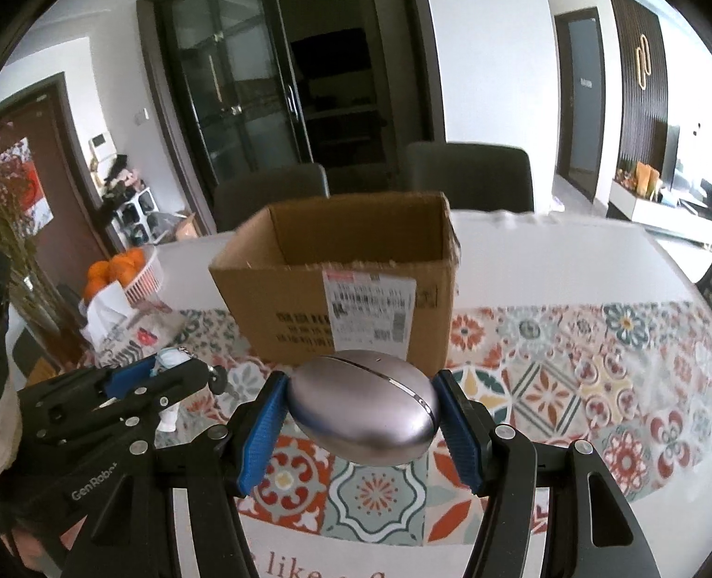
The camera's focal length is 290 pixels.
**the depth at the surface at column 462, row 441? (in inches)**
About 2.9 in.

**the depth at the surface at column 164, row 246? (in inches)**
About 30.0 in.

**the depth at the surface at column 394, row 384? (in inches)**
About 3.6 in.

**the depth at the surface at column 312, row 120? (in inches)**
About 70.4 in.

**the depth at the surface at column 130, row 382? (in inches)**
About 4.9 in.

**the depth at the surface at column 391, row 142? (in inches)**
About 57.2 in.

